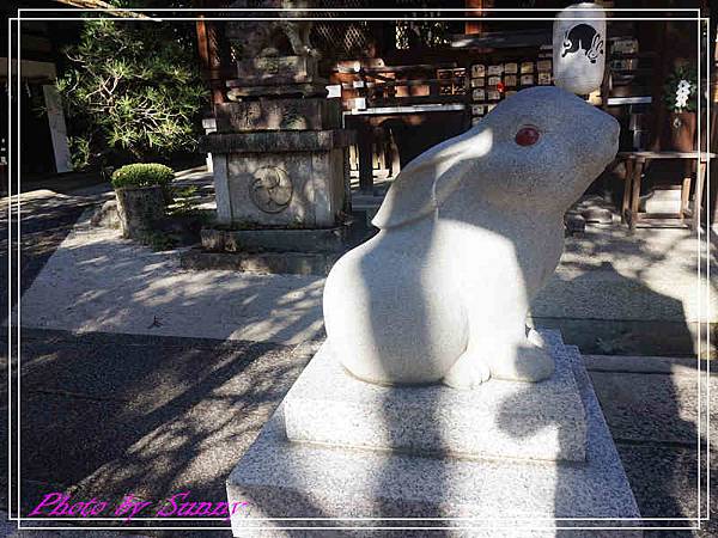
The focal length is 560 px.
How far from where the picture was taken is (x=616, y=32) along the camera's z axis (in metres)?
9.18

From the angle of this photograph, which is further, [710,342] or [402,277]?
[710,342]

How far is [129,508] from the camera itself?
2.51 m

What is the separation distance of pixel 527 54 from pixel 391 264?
796 centimetres

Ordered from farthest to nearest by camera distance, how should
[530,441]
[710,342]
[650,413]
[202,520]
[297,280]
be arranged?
[297,280]
[710,342]
[650,413]
[202,520]
[530,441]

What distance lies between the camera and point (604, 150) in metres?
1.99

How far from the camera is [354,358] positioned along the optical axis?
2266 millimetres

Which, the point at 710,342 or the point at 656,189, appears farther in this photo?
the point at 656,189

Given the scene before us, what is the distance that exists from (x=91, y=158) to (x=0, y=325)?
5850 millimetres

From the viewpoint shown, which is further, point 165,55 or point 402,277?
point 165,55

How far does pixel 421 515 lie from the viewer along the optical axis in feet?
6.46

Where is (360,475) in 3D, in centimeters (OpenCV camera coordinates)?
(1, 77, 210)

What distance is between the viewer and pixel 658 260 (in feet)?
21.0

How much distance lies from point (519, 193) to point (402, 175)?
45 cm

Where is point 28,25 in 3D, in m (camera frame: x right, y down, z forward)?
(-7.72, -5.68, 13.10)

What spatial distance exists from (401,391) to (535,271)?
71 cm

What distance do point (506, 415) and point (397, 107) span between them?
870 centimetres

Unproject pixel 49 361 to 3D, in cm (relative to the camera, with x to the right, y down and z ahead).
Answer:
(-226, 68, 411)

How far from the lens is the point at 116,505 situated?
8.32 feet

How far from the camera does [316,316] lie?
16.1 feet

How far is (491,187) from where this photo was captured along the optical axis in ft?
6.90

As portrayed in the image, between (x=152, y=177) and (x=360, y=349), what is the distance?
710 centimetres

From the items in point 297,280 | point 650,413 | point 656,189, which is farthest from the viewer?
point 656,189
